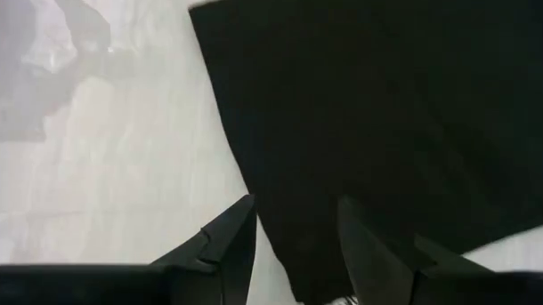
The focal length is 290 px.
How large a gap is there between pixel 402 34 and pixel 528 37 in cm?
7.3

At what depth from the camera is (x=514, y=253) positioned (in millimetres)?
140

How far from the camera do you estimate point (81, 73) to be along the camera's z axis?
21.4cm

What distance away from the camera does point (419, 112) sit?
17.1 centimetres

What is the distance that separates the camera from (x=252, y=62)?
0.644 feet

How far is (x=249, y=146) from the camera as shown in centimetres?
17.8

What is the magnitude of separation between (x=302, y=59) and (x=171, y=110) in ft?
0.309

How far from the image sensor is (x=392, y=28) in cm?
19.1

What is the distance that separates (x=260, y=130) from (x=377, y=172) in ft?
0.243

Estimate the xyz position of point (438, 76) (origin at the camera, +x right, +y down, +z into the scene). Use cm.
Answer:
(10.3, -4.7, 17.6)

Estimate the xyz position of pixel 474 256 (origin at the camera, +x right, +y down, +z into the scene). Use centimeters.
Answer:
(10.3, 5.3, 14.3)

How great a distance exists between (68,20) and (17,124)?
93 mm

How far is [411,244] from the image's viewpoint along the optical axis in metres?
0.068

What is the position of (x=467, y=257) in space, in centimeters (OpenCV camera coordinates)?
(9.9, 5.3, 14.3)

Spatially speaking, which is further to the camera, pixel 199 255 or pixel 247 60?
pixel 247 60

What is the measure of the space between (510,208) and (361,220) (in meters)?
0.118

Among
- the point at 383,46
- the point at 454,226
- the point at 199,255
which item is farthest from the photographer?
the point at 383,46

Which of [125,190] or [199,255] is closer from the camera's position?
[199,255]

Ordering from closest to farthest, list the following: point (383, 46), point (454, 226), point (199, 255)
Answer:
point (199, 255)
point (454, 226)
point (383, 46)

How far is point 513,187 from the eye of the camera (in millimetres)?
151

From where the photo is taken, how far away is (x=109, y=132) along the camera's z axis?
0.639 feet

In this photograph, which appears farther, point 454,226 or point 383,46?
point 383,46

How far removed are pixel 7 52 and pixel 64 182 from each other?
13.4cm
